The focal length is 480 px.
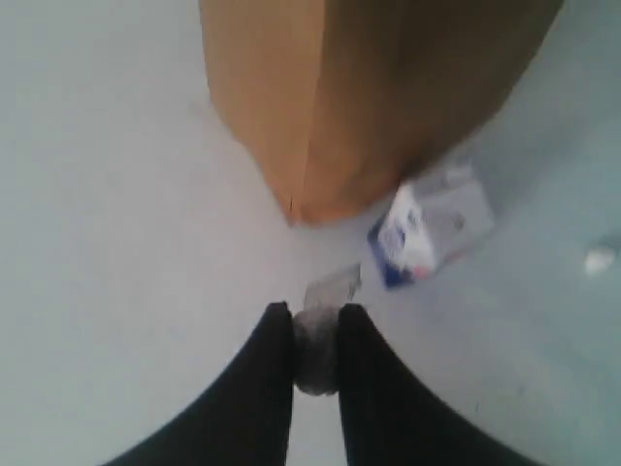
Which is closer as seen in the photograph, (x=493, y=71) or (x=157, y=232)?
(x=493, y=71)

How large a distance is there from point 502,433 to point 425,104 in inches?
9.23

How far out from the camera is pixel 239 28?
23.1 cm

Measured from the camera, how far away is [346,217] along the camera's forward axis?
0.369 metres

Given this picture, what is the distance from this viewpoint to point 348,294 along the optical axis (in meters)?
0.352

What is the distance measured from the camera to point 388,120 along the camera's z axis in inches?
8.63

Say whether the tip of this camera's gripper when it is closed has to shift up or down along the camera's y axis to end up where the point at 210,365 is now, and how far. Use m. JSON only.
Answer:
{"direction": "down", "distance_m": 0.073}

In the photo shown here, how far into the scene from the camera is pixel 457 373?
0.339 metres

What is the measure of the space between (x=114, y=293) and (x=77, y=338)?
0.036 meters

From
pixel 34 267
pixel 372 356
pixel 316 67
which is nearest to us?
pixel 372 356

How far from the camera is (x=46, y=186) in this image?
0.358 metres

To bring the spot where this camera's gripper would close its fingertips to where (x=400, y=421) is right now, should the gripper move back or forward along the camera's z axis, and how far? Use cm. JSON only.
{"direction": "back", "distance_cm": 5.1}

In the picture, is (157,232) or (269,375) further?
(157,232)

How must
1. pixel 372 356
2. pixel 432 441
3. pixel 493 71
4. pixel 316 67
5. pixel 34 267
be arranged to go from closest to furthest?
pixel 432 441
pixel 372 356
pixel 316 67
pixel 493 71
pixel 34 267

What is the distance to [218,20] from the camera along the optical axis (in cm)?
25.5

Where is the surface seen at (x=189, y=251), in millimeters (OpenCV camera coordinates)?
(-88, 30, 352)

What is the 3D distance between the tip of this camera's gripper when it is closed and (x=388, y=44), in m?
0.102

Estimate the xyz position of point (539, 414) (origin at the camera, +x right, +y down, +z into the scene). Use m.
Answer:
(0.159, 0.140, 0.334)

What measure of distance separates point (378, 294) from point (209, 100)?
20.6 cm

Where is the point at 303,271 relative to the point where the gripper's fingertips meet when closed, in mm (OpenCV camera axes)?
(-6, 13, 235)

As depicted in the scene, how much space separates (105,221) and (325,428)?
8.42 inches

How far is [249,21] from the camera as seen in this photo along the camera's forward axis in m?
0.212

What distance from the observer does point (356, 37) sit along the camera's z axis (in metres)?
0.153

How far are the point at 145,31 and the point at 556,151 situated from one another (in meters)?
0.357

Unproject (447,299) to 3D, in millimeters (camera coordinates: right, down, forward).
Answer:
(102, 65, 355)

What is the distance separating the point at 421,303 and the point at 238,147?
0.610ft

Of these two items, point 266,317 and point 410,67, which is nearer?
point 266,317
